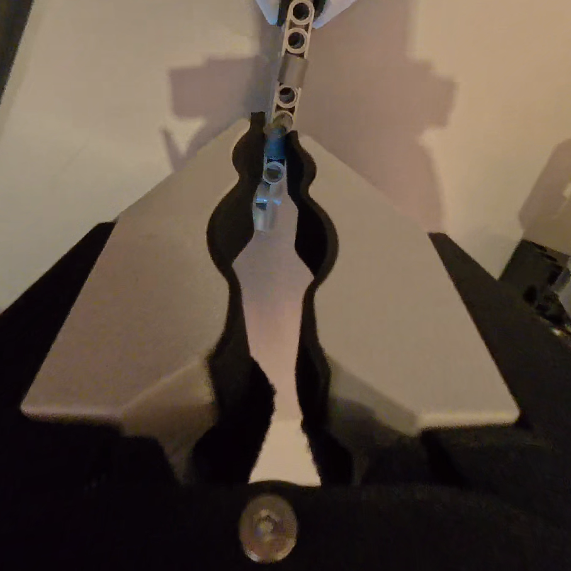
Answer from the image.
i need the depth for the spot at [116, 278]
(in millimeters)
84 millimetres.
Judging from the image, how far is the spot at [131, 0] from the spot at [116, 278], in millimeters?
117 millimetres.
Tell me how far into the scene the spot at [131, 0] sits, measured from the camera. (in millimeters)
151 millimetres.
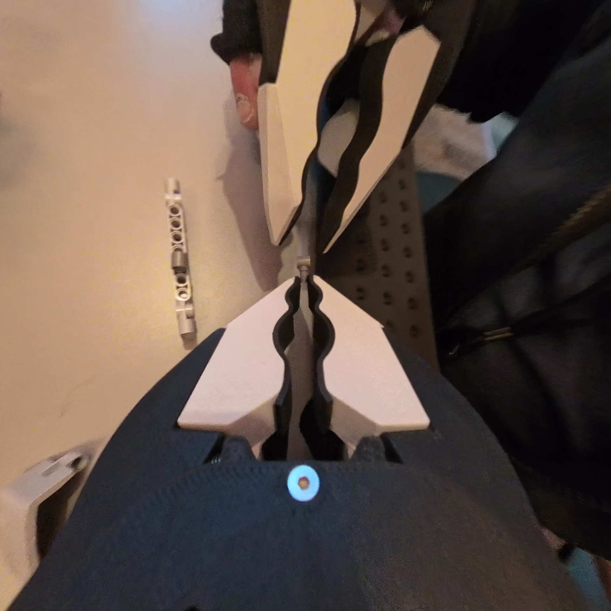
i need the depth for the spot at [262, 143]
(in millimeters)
112 millimetres.
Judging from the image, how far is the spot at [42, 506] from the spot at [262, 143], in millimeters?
184 millimetres.
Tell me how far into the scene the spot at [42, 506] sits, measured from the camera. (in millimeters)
111 millimetres.
